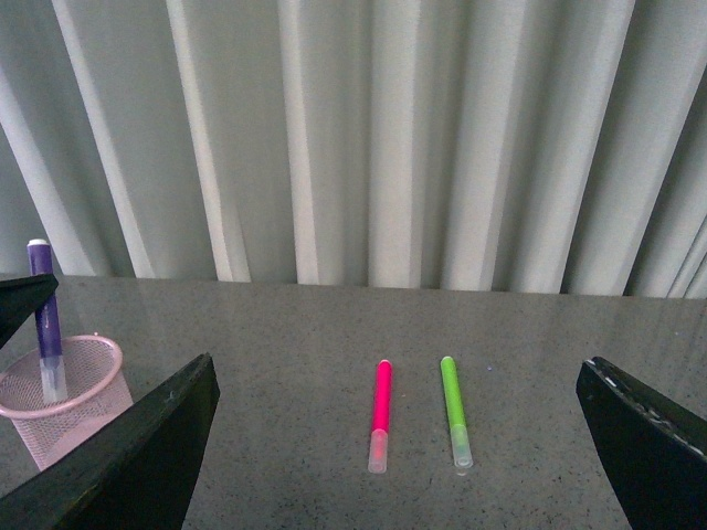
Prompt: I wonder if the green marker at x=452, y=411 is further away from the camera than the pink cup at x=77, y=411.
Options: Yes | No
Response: Yes

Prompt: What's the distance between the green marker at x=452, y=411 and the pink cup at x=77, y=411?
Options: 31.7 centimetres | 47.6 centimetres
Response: 31.7 centimetres

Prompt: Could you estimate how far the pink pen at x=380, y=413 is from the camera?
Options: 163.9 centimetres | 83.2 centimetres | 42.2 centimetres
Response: 42.2 centimetres

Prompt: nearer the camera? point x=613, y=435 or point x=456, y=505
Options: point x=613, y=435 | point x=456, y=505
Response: point x=613, y=435

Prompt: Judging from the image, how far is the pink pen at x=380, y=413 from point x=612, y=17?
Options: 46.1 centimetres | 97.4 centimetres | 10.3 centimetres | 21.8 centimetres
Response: 46.1 centimetres

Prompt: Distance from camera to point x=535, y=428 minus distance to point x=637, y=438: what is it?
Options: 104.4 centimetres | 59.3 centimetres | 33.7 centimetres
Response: 33.7 centimetres

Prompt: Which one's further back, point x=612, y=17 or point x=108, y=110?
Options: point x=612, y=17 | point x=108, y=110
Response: point x=108, y=110

